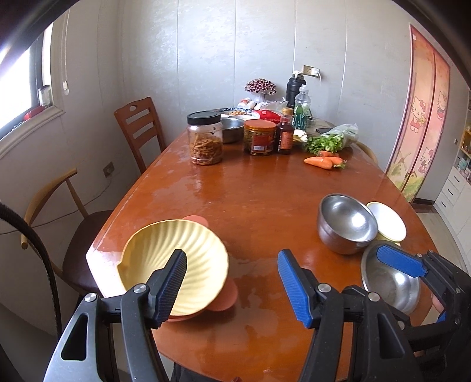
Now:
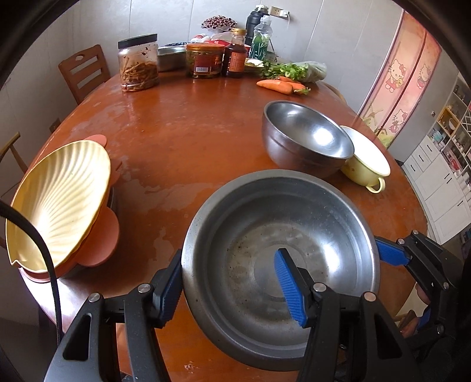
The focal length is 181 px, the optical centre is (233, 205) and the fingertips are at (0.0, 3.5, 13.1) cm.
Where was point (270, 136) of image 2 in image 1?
[321, 226]
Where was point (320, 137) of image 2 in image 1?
[355, 221]
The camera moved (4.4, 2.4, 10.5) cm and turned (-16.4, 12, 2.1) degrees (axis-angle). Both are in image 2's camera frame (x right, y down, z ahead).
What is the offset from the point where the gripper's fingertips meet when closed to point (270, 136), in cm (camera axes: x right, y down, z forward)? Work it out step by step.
Match in image 1: (321, 226)
Lens distortion: too large to triangulate
Estimated depth ≈ 17.8 cm
Right of the camera ≈ 3.8 cm
Down from the camera ≈ -7.3 cm
From the fingertips = (right, down, depth) - fingertips = (3.8, -7.3, 17.8) - (0.0, 3.5, 13.1) = (3.8, -10.8, 4.7) cm
If I closed now, would that point be between the fingertips? no
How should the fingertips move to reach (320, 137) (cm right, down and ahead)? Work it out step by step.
Match in image 1: (355, 221)
Lens distortion: too large to triangulate
Estimated depth ≈ 21.3 cm
Right of the camera ≈ 11.7 cm
Down from the camera ≈ -9.2 cm
From the fingertips = (right, down, depth) - fingertips = (11.7, -9.2, 21.3) - (0.0, 3.5, 13.1) = (11.7, -12.7, 8.2) cm
If I closed now, would that point be between the fingertips? no
